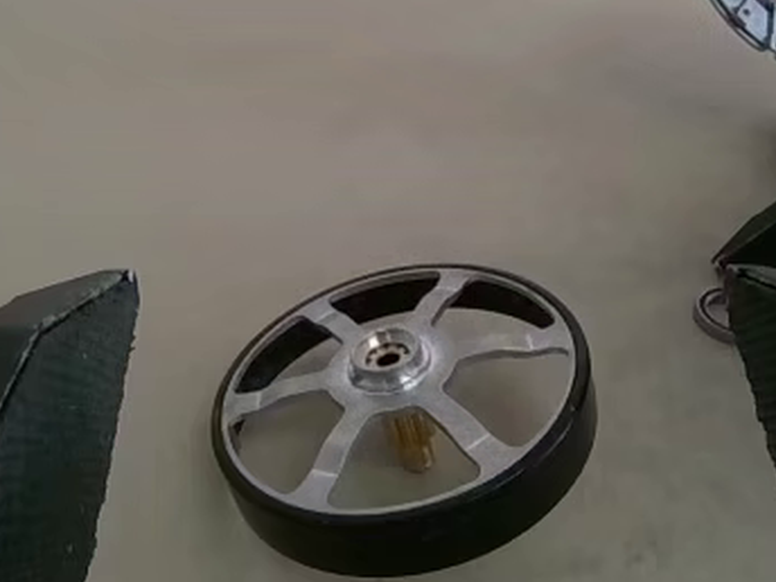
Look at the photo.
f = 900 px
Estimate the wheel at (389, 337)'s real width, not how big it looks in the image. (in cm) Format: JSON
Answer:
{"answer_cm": 7.7}
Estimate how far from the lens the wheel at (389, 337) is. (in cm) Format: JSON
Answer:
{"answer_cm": 19.8}
